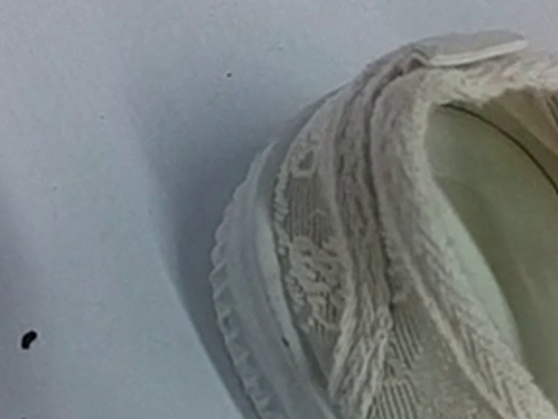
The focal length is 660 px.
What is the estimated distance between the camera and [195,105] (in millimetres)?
172

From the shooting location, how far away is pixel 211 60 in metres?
0.178

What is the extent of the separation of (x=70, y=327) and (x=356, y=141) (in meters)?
0.087

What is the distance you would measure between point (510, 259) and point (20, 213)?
11.3cm

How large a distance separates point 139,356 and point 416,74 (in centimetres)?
9.5

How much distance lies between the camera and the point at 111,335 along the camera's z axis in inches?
5.72

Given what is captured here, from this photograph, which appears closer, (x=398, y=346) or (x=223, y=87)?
(x=398, y=346)

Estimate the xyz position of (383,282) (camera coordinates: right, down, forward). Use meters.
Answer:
(0.015, 0.010, 0.093)

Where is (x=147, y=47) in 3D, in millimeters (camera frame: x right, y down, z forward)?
(-36, -45, 177)

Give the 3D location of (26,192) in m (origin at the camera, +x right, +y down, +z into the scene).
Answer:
(-0.063, -0.005, 0.156)

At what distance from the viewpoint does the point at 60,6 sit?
0.179m

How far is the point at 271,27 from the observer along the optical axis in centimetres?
18.6

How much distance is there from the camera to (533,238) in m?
0.116

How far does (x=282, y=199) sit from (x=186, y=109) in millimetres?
70

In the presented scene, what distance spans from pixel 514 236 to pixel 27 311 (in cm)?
10.8

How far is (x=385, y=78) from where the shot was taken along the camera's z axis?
89 millimetres

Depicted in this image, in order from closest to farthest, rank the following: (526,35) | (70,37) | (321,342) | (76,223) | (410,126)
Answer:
(410,126) → (321,342) → (76,223) → (70,37) → (526,35)

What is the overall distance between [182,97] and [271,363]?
0.083m

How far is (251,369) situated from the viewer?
0.132 metres

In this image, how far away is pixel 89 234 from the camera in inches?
6.05

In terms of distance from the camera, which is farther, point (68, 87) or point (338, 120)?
point (68, 87)

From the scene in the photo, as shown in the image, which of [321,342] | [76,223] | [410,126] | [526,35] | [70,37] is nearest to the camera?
[410,126]
